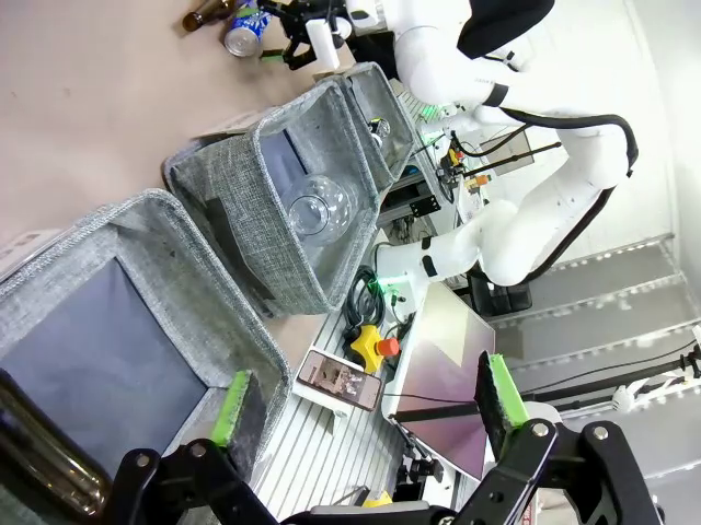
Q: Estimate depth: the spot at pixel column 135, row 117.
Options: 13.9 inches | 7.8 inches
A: 13.9 inches
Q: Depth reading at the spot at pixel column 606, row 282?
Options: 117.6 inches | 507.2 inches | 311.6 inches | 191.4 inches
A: 117.6 inches
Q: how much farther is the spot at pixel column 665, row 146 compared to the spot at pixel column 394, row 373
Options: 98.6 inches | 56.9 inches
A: 56.9 inches
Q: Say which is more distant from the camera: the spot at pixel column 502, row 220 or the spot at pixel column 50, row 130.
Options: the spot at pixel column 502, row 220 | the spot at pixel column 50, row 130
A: the spot at pixel column 502, row 220
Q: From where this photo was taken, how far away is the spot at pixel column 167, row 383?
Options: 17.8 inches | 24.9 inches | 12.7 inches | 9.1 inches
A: 12.7 inches
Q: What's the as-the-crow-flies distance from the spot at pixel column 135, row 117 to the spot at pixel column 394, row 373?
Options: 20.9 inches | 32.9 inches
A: 32.9 inches
